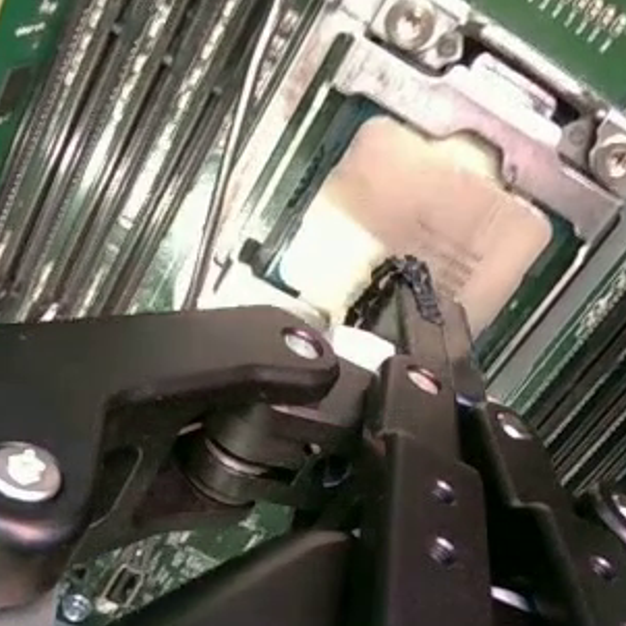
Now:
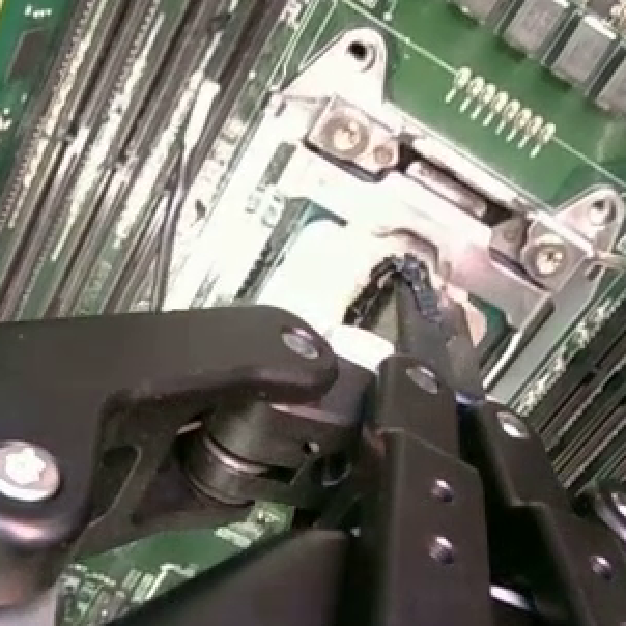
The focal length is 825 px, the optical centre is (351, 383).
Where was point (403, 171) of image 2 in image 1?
[467, 65]
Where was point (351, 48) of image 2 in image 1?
out of view
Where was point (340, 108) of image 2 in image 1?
out of view
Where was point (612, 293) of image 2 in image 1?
out of view
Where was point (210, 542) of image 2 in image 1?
hidden
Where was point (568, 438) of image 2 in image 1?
out of view
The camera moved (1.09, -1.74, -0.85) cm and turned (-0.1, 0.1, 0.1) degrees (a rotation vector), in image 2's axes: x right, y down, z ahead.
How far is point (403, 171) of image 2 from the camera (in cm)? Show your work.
In image 1: (467, 65)
Lens distortion: small
With the camera's turn undone = (467, 65) rotated by (0.1, -0.1, -0.1) degrees = (465, 63)
Parallax in y = 63 − 171 = -108 px
Pixels from centre = 63 − 383 = -320 px
Depth = (focal length × move down − pixels from centre × move ahead) ÷ parallax = (825 × (-1.74) − (-320) × (-0.85)) ÷ (-108) = (-1435.5 − 272) ÷ (-108) = -1707.5 ÷ (-108) = 15.8 cm
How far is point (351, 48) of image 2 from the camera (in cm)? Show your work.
In image 1: out of view, so can't triangulate
Estimated depth ≈ 15.2 cm
